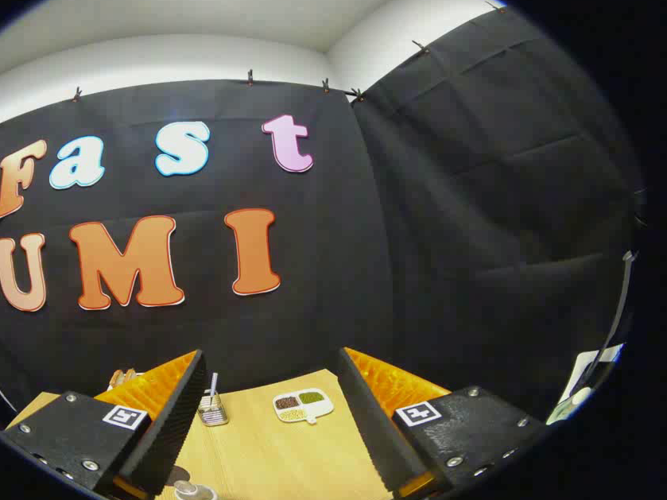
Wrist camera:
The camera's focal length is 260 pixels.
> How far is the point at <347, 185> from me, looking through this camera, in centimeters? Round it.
100
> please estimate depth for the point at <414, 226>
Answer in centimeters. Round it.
96
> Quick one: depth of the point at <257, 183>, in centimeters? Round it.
81
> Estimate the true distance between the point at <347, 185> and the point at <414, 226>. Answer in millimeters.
313
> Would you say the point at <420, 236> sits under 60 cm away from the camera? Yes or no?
No.
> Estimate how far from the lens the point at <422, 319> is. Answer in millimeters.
930
